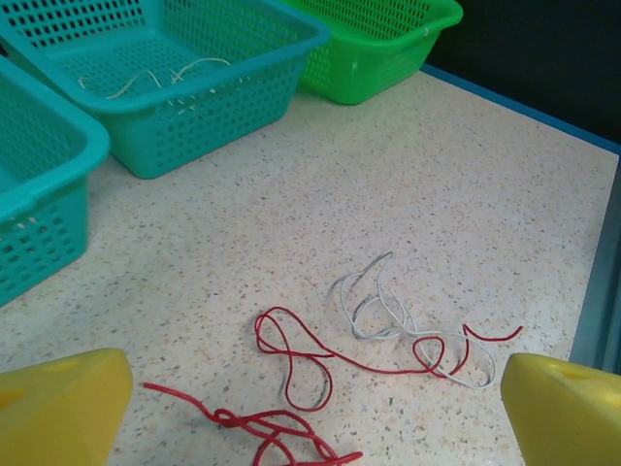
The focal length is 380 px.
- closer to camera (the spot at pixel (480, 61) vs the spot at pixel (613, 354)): The spot at pixel (613, 354)
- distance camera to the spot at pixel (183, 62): 20.3 inches
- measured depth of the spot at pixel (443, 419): 9.8 inches
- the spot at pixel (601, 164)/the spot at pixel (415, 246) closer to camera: The spot at pixel (415, 246)
